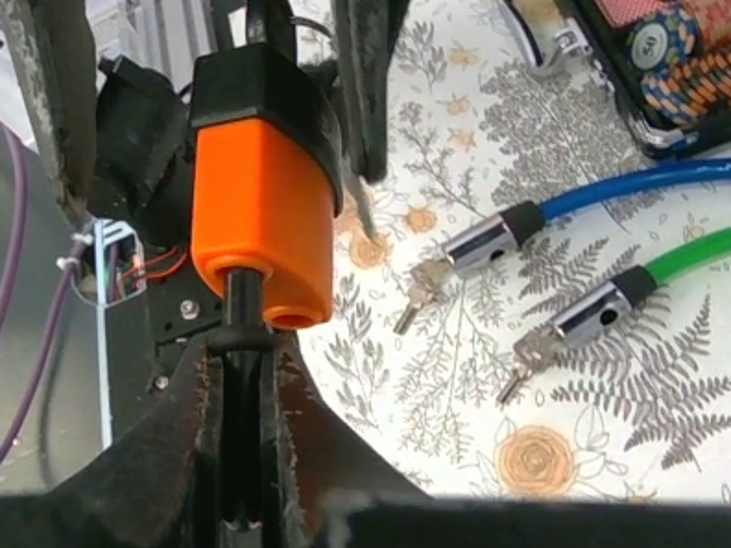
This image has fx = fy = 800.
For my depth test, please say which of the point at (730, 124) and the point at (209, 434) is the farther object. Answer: point at (730, 124)
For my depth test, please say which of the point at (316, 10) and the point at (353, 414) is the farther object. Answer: point at (316, 10)
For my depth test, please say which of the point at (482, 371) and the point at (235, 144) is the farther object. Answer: point at (482, 371)
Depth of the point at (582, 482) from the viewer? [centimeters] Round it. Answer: 43
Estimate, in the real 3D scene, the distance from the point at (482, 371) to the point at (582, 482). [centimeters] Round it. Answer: 8
